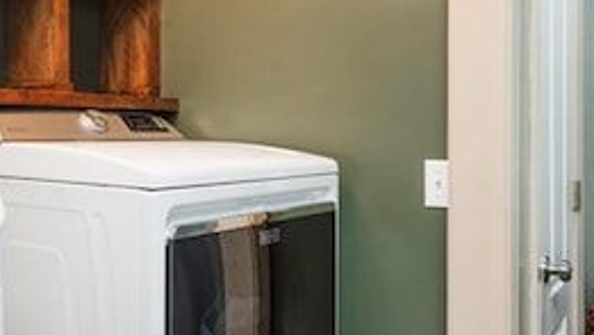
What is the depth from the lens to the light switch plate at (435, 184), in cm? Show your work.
Edge pixels: (435, 159), (435, 209)
Physical span parallel to the image plane ≈ 12.4 cm
Span in the image = 209 - 159 = 50 px
Focal length ≈ 710 px
Distance = focal length × physical span / span in the image = 710 × 12.4 / 50 = 176.1 cm
